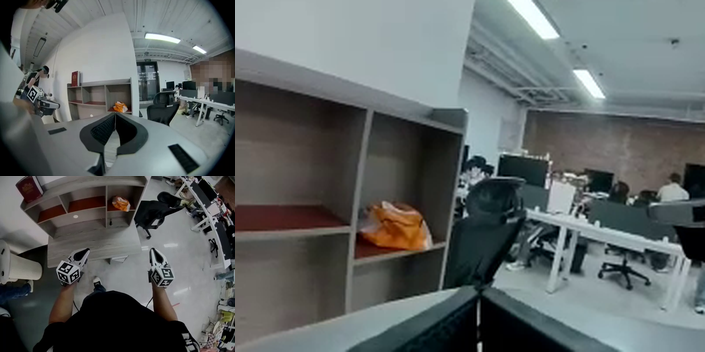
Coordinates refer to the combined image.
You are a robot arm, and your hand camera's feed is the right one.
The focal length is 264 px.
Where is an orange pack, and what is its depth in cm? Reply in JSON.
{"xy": [392, 226], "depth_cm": 53.1}
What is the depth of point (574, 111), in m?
4.852
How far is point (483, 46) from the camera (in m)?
3.632
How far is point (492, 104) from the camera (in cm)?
468.1
